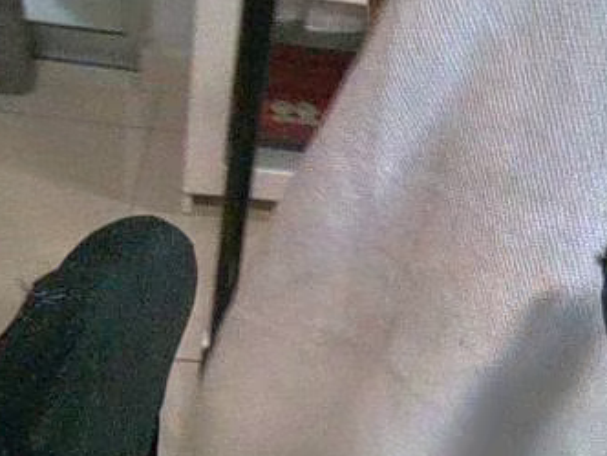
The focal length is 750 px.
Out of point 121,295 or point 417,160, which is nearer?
point 121,295

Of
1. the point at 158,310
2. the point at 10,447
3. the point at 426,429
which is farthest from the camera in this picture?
the point at 426,429

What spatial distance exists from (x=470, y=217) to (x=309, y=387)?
0.044 meters

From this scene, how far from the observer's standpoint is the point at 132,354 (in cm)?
7.9

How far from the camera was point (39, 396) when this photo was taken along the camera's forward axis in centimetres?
6.3

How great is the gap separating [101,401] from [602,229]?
7.2cm

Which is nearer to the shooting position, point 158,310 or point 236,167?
point 158,310

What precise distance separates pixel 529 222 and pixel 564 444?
4.2 centimetres

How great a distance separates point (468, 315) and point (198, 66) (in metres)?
0.868

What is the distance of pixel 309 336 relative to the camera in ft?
0.461

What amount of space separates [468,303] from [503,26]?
0.152ft

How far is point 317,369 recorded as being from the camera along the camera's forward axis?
13.7 cm

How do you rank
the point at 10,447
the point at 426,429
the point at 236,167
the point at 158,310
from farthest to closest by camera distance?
1. the point at 236,167
2. the point at 426,429
3. the point at 158,310
4. the point at 10,447

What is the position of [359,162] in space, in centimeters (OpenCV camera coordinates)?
(1.0, -1.2, 13.5)

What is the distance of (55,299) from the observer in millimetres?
77

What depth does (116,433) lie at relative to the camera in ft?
0.241

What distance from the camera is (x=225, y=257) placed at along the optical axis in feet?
2.229

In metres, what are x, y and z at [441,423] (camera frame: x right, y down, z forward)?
(0.024, 0.033, 0.128)

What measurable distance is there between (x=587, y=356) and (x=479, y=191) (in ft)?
0.102

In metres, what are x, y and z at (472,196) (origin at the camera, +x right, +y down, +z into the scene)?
(0.028, -0.005, 0.124)

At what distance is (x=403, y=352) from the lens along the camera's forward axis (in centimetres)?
14.2

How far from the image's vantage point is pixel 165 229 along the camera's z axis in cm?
10.7
